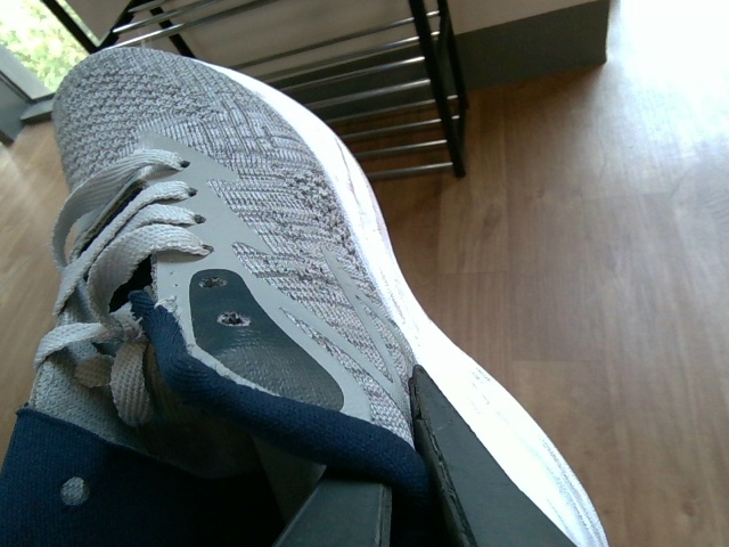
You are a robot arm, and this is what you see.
Need the camera-distance difference: the grey sneaker near (263, 228) minus the spot at (257, 325). In millimeters, please. Digits only. 30
Need the camera-distance difference: the spot at (203, 124) minus the spot at (187, 321). In millimeters, please. Digits only. 68
Need the camera-distance difference: the spot at (562, 137) minus the spot at (558, 303). In millimeters, please. Digits only. 151
